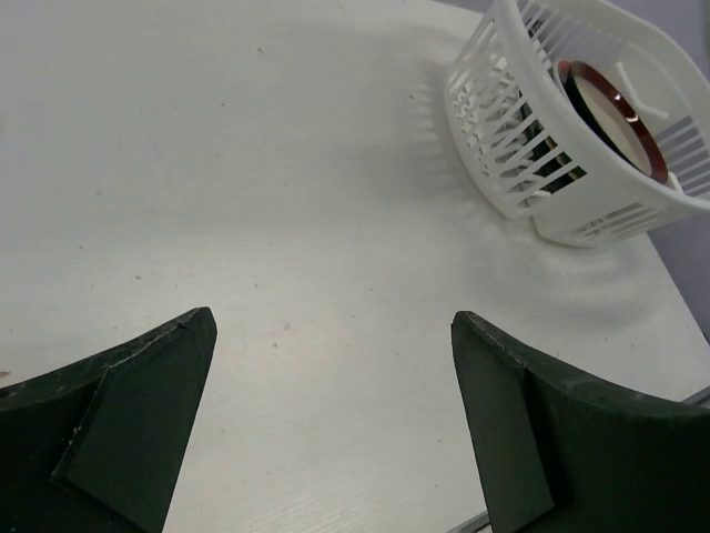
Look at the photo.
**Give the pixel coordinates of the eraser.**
Not in the image.

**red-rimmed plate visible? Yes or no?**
Yes.

